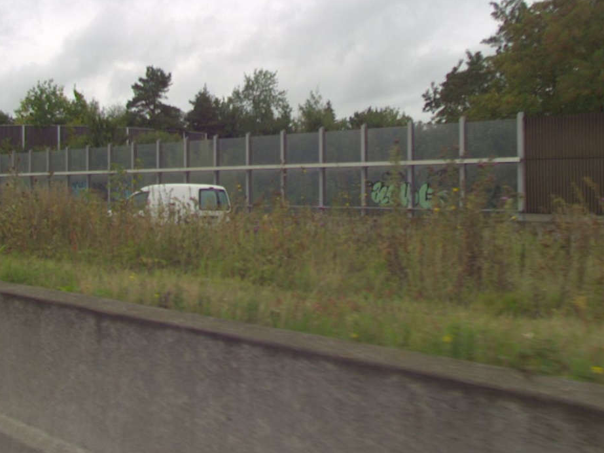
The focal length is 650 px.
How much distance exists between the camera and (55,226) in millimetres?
7340

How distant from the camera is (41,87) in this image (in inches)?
2845

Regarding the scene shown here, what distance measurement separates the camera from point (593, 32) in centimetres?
2740

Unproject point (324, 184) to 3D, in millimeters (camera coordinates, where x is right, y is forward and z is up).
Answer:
(867, 27923, 1756)

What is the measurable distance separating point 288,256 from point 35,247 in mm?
2967

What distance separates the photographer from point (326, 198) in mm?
5240

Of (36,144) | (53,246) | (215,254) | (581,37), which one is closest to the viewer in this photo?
(215,254)

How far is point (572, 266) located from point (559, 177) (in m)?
19.3

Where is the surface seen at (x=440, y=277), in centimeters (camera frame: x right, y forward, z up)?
(89, 448, -32)

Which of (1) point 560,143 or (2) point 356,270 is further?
(1) point 560,143

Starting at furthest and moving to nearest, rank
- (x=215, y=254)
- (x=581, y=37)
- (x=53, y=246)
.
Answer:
(x=581, y=37), (x=53, y=246), (x=215, y=254)

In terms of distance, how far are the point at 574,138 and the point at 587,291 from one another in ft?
66.4

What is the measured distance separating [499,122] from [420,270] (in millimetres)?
30461

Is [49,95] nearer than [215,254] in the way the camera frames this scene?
No

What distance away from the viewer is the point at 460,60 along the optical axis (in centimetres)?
4051

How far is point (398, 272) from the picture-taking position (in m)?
4.73

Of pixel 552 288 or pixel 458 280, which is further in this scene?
pixel 458 280

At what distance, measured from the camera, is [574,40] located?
28.3 metres

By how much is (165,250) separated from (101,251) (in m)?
1.15

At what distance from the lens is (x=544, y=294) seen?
3.85m

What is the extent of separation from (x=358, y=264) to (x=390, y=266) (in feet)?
1.00

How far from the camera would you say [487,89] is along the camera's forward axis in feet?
130

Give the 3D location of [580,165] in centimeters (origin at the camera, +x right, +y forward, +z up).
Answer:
(882, 2217, 195)
